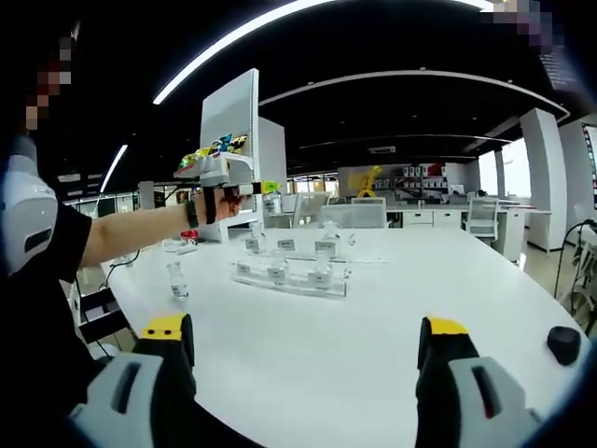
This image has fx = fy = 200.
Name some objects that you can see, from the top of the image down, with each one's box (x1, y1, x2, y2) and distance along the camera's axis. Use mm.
white display shelf: [174, 152, 254, 178], 1283 mm
yellow robot arm: [357, 165, 382, 198], 2675 mm
white office chair: [292, 192, 331, 228], 1784 mm
white office chair: [282, 194, 298, 214], 2974 mm
white office chair: [317, 203, 387, 229], 1269 mm
clear glass bottle: [323, 220, 340, 241], 474 mm
clear glass bottle: [245, 221, 266, 254], 558 mm
clear glass bottle: [268, 251, 289, 285], 475 mm
clear glass bottle: [311, 251, 333, 289], 430 mm
clear glass bottle: [167, 261, 188, 301], 402 mm

